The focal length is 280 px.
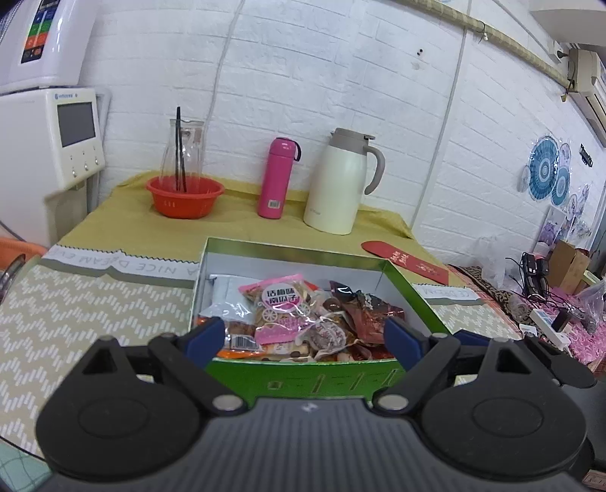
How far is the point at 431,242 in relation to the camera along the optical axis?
950mm

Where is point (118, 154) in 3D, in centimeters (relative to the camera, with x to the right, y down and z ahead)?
(-51.3, -25.8, 58.5)

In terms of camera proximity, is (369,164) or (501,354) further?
(369,164)

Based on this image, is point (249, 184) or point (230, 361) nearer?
point (230, 361)

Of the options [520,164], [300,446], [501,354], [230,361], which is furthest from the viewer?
[520,164]

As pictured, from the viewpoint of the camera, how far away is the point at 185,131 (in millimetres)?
498

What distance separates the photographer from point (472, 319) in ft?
1.53

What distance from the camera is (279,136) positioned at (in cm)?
68.2

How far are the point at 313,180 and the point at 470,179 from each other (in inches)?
23.18

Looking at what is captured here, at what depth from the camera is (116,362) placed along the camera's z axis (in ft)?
0.22

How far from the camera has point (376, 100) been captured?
2.260ft

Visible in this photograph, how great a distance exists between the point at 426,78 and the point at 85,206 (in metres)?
1.05

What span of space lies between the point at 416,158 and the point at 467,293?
0.45 metres

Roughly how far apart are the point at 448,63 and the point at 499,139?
360mm

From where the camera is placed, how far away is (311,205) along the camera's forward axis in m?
0.70

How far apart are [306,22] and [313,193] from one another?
47.0 cm

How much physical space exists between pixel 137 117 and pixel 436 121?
33.79 inches

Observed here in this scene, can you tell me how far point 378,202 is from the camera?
834 millimetres

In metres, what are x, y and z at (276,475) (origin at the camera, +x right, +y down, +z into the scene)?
(-0.006, 0.039, 0.038)

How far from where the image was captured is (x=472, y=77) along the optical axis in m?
0.69

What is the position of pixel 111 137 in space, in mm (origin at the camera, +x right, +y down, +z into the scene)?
(-528, -301, 558)

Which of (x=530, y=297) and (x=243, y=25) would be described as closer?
(x=243, y=25)

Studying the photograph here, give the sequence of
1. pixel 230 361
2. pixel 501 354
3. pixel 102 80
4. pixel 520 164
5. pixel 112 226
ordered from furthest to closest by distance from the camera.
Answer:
1. pixel 520 164
2. pixel 102 80
3. pixel 112 226
4. pixel 230 361
5. pixel 501 354
